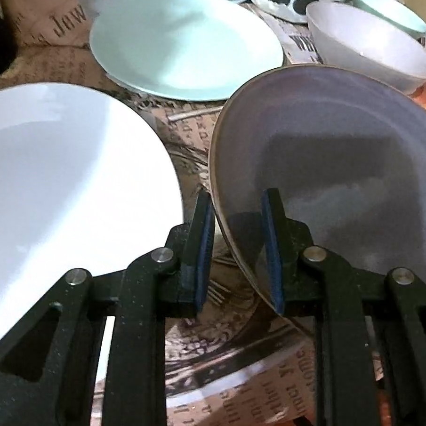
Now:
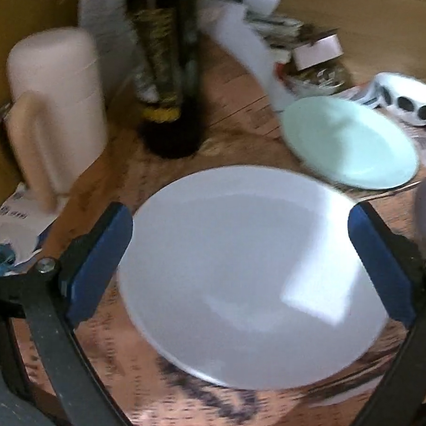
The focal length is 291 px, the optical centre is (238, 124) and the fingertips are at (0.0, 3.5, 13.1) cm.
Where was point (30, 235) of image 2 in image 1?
out of view
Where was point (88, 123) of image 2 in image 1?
out of view
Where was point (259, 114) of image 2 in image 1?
[65, 19]
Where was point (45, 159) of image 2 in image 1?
out of view
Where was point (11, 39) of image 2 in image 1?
out of view
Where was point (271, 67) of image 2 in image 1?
out of view
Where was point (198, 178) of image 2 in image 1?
out of view
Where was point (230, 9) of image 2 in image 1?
out of view
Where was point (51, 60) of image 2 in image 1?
out of view
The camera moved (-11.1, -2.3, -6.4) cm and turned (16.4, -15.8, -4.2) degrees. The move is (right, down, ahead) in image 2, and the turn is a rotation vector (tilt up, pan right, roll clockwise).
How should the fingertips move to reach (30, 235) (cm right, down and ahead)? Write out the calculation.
Match in image 1: out of view, so can't triangulate
Estimated depth ≈ 17.2 cm
Right of the camera ≈ -16.3 cm
Down from the camera ≈ 8.7 cm
From the fingertips = (right, down, depth) - fingertips = (-16.3, 8.7, 17.2) - (0.0, 3.5, 13.1) = (-16.3, 5.2, 4.1) cm
Between the fingers? no
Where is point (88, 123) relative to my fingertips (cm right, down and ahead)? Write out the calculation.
Match in image 1: out of view, so can't triangulate
Estimated depth ≈ 22.2 cm
Right of the camera ≈ -12.6 cm
Down from the camera ≈ -0.1 cm
From the fingertips = (right, down, depth) - fingertips = (-12.6, -0.1, 22.2) - (0.0, 3.5, 13.1) = (-12.6, -3.6, 9.1) cm
Between the fingers? no
